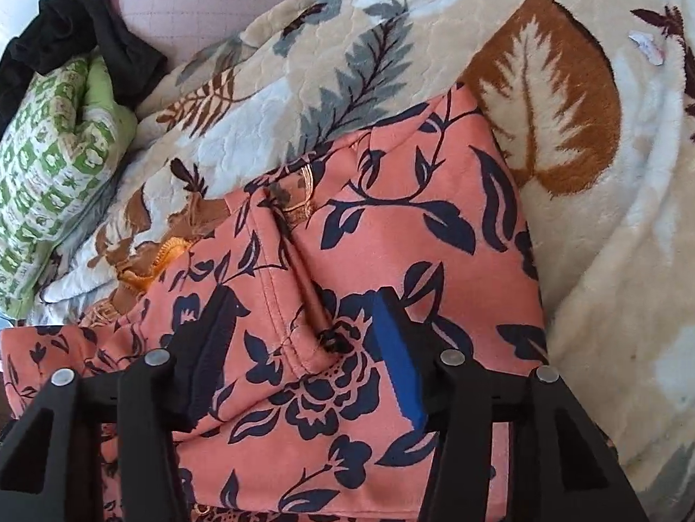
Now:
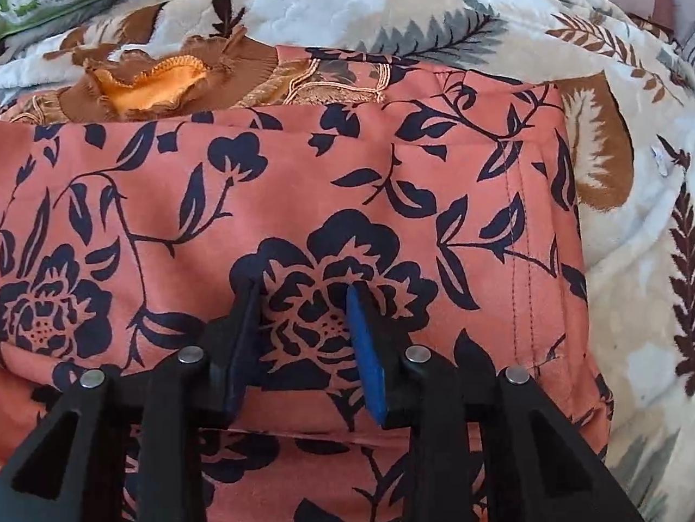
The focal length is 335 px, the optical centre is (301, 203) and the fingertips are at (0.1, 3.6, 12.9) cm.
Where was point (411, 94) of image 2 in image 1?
[332, 188]
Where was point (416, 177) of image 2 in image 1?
[342, 286]
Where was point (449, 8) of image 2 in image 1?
[348, 45]
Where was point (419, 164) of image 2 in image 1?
[343, 270]
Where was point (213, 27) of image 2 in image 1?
[184, 190]
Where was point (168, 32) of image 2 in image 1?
[159, 208]
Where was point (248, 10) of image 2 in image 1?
[198, 164]
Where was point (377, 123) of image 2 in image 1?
[306, 242]
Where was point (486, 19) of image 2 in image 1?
[385, 30]
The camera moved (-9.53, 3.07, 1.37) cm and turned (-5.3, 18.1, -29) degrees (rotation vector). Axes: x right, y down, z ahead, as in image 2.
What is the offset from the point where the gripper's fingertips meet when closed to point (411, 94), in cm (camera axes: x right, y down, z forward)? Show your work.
Same point in image 1: (332, 188)
Lens distortion: small
Corrected for the turn = (332, 188) rotated by (5.3, -18.1, 29) degrees = (241, 148)
Disparity in x = 241 - 411 = -170 px
Pixels from centre = 241 - 301 = -60 px
Depth = (focal length * move right - pixels from centre * move ahead) / disparity = (335 * (-9.53) - (-60) * 1.37) / (-170) = (-3192.55 - (-82.2)) / (-170) = -3110.35 / (-170) = 18.3 cm
Right of the camera: about 6.5 cm
Down from the camera: about -6.4 cm
From the fingertips = (right, down, depth) - fingertips = (6.5, -6.4, 18.3) - (0.1, 3.6, 12.9) = (6.4, -10.0, 5.4) cm
If I closed now, would that point be between the fingertips? no
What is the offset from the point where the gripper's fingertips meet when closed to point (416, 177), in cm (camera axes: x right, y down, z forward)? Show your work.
Same point in image 1: (342, 286)
Lens distortion: small
Corrected for the turn = (342, 286) rotated by (5.3, -18.1, 29) degrees = (201, 240)
Disparity in x = 201 - 416 = -215 px
Pixels from centre = 201 - 301 = -100 px
Depth = (focal length * move right - pixels from centre * move ahead) / disparity = (335 * (-9.53) - (-100) * 1.37) / (-215) = (-3192.55 - (-137)) / (-215) = -3055.55 / (-215) = 14.2 cm
Right of the camera: about 5.1 cm
Down from the camera: about -1.1 cm
From the fingertips = (right, down, depth) - fingertips = (5.1, -1.1, 14.2) - (0.1, 3.6, 12.9) = (5.0, -4.7, 1.3) cm
If I closed now, would that point be between the fingertips? no
